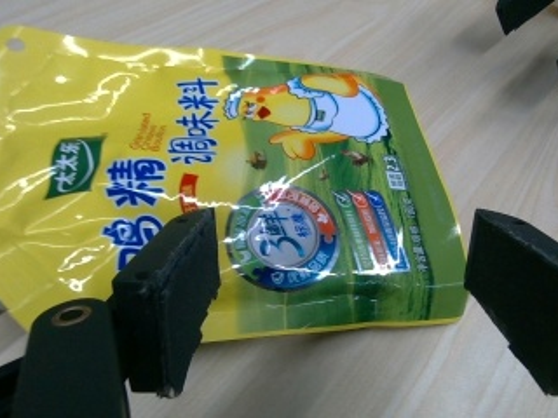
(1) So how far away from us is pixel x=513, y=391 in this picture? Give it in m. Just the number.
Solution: 0.139
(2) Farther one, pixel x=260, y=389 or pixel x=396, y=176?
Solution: pixel x=396, y=176
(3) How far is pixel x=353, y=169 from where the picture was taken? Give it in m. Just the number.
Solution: 0.161
